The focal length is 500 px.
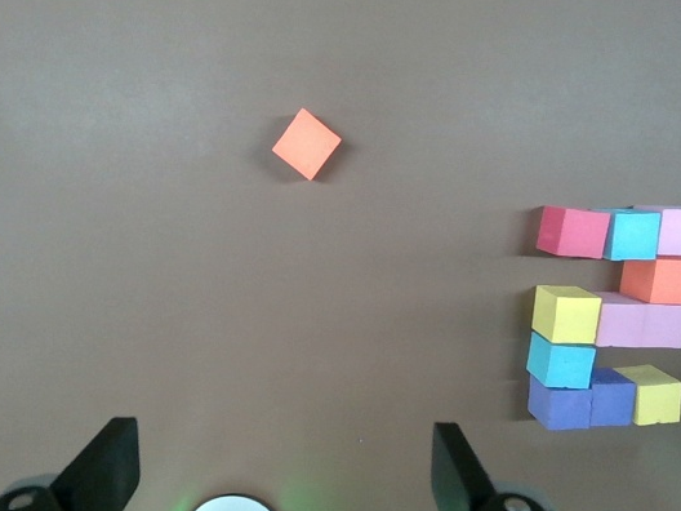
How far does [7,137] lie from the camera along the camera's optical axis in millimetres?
624

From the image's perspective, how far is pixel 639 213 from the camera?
651 millimetres

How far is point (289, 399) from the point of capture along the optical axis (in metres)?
0.72

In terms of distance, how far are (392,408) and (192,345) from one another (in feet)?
0.99

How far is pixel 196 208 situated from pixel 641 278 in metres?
0.60

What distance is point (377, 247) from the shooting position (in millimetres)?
688

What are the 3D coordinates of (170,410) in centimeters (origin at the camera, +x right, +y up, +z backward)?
(-24.6, -22.5, -70.9)

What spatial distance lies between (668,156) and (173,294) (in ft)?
2.31

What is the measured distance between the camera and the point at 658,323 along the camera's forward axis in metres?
0.67

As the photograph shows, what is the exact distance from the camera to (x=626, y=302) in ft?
2.23

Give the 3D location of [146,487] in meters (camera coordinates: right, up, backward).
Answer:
(-0.290, -0.346, -0.727)

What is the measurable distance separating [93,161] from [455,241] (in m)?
0.50

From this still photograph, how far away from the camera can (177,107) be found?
2.083 ft

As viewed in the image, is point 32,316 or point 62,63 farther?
point 32,316

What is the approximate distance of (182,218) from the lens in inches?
26.01

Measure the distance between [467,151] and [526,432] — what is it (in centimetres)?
42.8

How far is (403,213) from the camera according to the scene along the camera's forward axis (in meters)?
0.68

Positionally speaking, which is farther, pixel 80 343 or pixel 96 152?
pixel 80 343

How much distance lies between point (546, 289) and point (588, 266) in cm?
7.5

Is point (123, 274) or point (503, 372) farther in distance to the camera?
point (503, 372)

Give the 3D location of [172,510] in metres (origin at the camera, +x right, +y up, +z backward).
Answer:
(-0.255, -0.386, -0.737)
